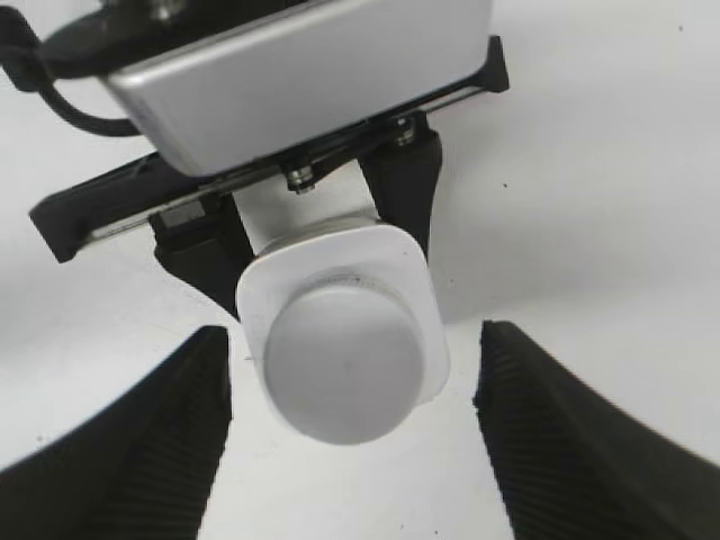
**What depth does the camera see the cap at (343,371) at in metres? Round it. Reply in plain English.**
Looks like 0.13 meters.

**What distance separates the spot at (38,437) from the camera in metres? Round it. Reply in plain English.**
I'd say 0.26 meters.

**Estimate the camera's range to the spot at (260,305). Answer in metres. Round it. Reply in plain English.**
Looks like 0.16 meters.

**For this image, determine the depth of the spot at (573,275). Answer in metres. Round it. Reply in plain English.**
That's 0.26 meters.

**Is the camera more than 0.21 meters away from the spot at (372,419)?**
No

**What's the distance to the spot at (430,325) from the camera position in metres? Round it. Reply in plain English.**
The camera is 0.16 meters from the spot at (430,325).

